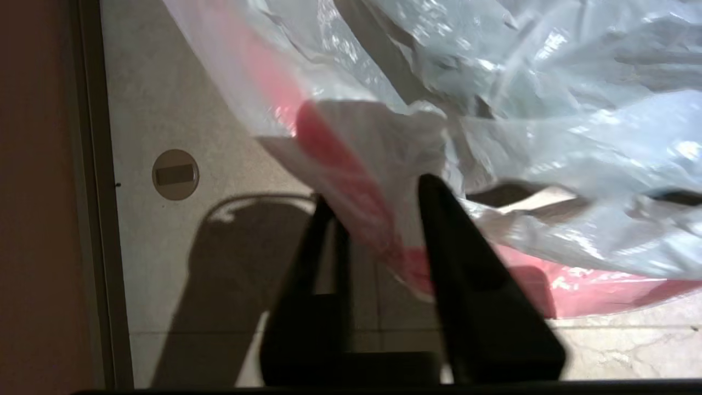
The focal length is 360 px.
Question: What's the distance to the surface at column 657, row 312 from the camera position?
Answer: 35 centimeters

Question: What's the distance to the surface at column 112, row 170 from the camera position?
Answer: 43 centimeters

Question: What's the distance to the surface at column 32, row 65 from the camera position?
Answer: 35 centimeters

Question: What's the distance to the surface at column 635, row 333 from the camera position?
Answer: 35 centimeters

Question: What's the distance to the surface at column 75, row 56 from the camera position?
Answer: 40 centimeters

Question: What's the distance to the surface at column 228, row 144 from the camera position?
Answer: 41 centimeters

